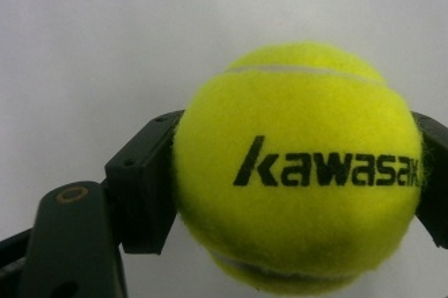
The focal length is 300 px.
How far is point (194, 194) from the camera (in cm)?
7.0
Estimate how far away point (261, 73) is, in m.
0.069
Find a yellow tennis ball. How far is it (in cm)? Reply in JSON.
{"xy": [297, 148], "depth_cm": 6.2}
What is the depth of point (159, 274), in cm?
12.0
